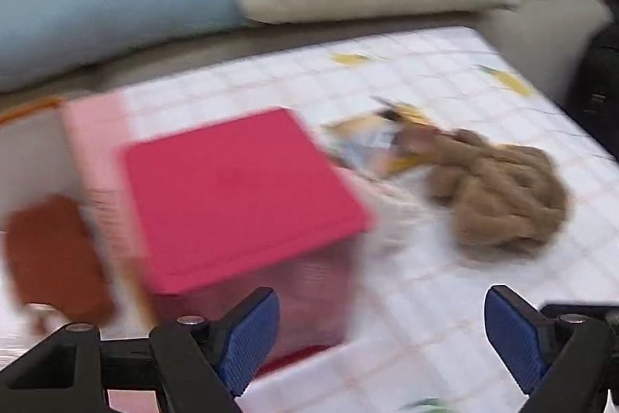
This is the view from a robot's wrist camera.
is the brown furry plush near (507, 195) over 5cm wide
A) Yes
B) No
A
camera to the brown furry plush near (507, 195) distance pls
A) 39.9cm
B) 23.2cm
A
